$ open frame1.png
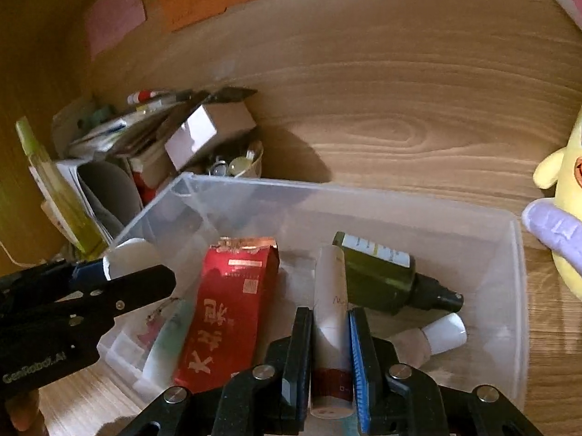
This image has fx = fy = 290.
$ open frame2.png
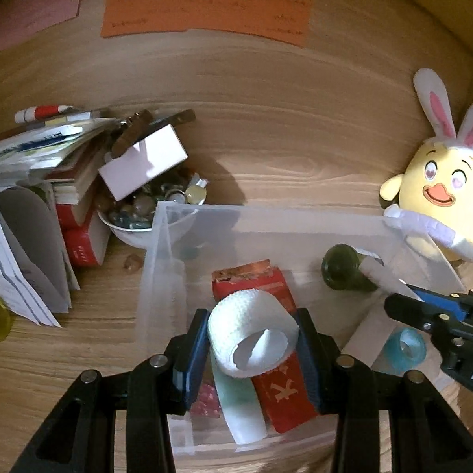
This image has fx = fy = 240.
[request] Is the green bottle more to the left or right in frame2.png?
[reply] right
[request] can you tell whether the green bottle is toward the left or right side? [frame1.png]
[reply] right
